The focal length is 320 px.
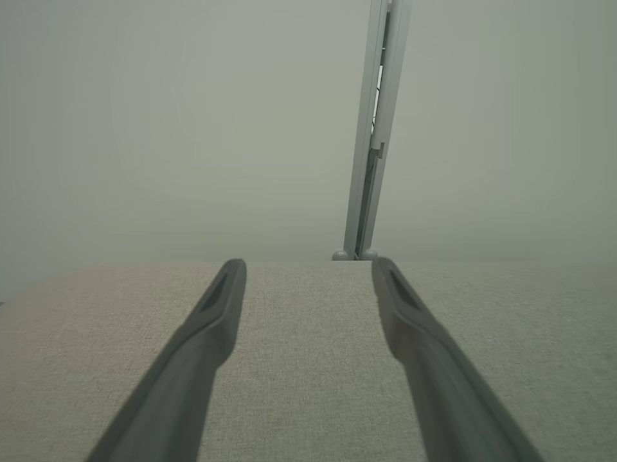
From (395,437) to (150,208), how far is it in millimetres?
697

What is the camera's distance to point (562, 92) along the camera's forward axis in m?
0.666

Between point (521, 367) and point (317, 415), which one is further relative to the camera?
point (521, 367)

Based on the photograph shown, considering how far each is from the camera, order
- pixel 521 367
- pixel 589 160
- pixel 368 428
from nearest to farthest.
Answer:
pixel 368 428, pixel 521 367, pixel 589 160

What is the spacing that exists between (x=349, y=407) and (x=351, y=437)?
2.4 centimetres

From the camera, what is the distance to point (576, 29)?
0.615m

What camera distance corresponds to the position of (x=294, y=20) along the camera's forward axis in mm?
597

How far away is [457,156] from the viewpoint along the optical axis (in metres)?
0.723

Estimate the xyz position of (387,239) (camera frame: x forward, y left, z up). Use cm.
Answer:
(81.1, -20.7, -2.0)

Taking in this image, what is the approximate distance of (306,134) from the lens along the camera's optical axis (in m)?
0.683

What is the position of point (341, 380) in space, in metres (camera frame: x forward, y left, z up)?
(0.270, -0.030, -0.131)

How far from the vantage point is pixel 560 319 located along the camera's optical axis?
36.1 centimetres

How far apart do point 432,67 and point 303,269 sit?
50.7 cm

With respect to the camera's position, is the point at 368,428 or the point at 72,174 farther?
the point at 72,174

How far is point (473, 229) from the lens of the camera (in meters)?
0.802

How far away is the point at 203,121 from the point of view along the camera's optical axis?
2.173ft

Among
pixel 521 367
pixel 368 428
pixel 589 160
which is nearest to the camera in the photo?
pixel 368 428

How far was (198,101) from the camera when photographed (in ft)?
2.121

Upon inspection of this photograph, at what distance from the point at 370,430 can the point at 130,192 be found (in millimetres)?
702

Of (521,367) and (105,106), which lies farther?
(105,106)

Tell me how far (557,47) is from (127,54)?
85.6 cm

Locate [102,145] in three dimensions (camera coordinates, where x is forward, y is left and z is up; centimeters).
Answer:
(67.1, 43.1, 17.9)

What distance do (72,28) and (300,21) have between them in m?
0.418
